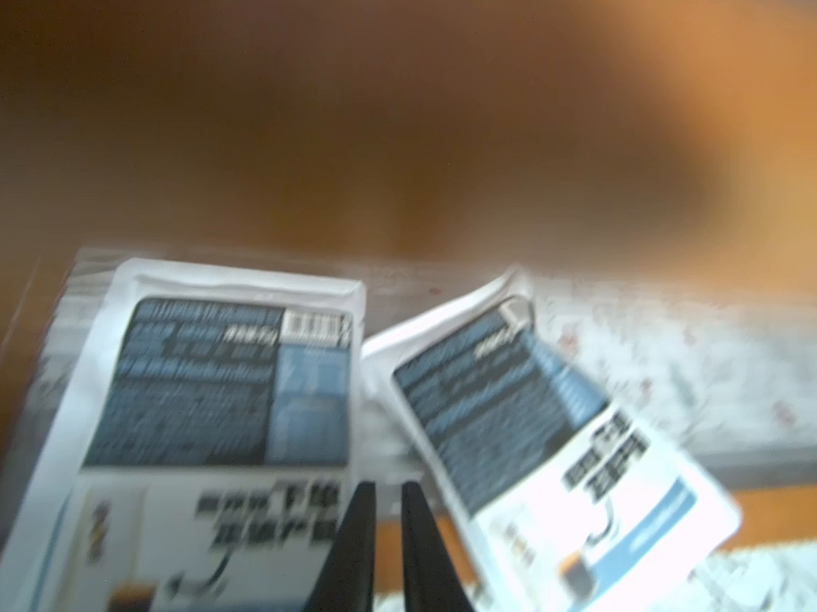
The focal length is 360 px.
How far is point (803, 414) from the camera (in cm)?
21.2
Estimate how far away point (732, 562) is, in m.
0.17
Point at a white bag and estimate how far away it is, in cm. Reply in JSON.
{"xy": [587, 514], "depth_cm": 12.3}
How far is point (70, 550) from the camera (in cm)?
9.5
